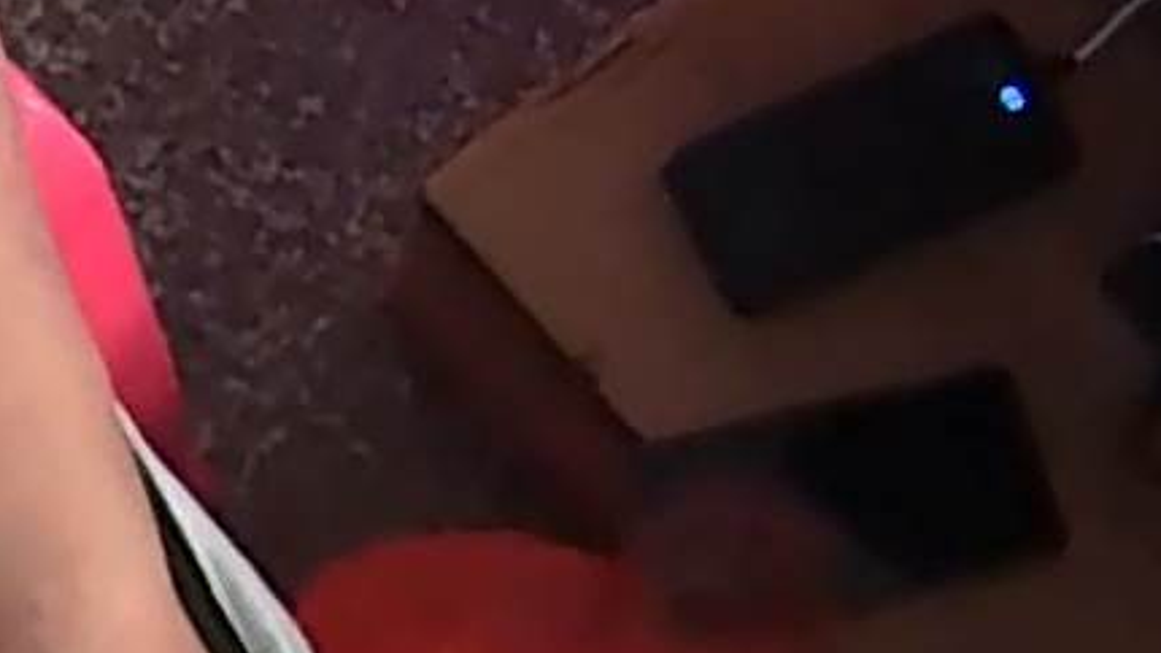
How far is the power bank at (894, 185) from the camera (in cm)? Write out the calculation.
Endpoints: (683, 236), (1067, 63)
True size ≈ 17.0 cm
Apparent size = √((1067 - 683)² + (236 - 63)²) = 421 px
Focal length ≈ 1880 px
Depth = focal length × true size / apparent size = 1880 × 17.0 / 421 = 75.9 cm
